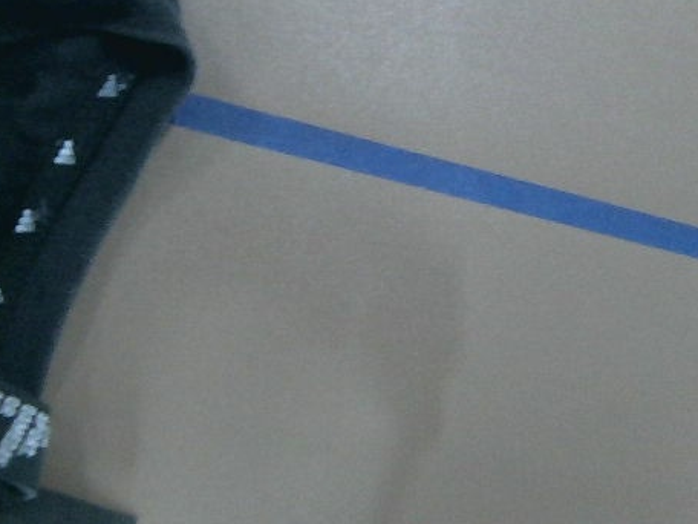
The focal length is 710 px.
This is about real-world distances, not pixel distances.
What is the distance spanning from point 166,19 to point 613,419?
177 millimetres

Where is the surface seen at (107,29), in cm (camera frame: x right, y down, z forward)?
(-6.1, -5.9, 17.7)

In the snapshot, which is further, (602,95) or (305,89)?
(602,95)

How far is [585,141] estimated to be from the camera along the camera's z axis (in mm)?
223

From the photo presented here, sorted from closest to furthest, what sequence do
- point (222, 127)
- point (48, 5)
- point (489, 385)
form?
point (48, 5) → point (222, 127) → point (489, 385)

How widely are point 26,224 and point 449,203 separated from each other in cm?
11.6

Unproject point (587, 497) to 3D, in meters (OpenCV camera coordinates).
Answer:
(0.074, 0.073, 0.224)

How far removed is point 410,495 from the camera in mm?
209

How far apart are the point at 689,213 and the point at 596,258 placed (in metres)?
0.037

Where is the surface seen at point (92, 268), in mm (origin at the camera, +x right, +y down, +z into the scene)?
(-68, 2, 186)

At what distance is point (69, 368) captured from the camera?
185 millimetres

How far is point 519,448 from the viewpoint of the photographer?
0.218m

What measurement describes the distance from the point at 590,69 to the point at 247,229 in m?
0.119

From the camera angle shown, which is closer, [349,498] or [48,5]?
[48,5]

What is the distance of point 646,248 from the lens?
0.228 meters

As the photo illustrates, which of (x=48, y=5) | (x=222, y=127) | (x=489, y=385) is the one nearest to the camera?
(x=48, y=5)

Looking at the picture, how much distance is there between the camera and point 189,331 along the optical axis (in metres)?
0.192

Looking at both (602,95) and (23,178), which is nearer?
(23,178)

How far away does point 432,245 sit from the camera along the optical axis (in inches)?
8.27

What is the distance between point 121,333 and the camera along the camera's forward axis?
188 mm

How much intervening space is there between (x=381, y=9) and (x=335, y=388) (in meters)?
0.110

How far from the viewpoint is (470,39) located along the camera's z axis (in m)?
0.213
